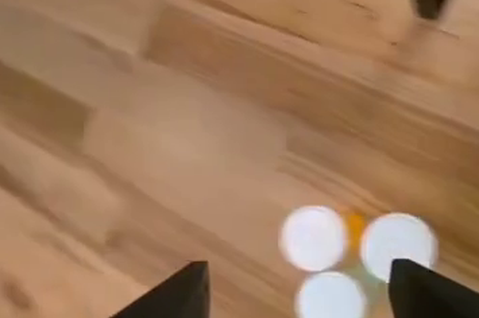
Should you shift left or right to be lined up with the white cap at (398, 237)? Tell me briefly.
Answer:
Right, judging by the image.
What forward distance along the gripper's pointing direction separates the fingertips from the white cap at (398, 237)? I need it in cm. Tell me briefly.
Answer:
About 5.1 cm along the axis.
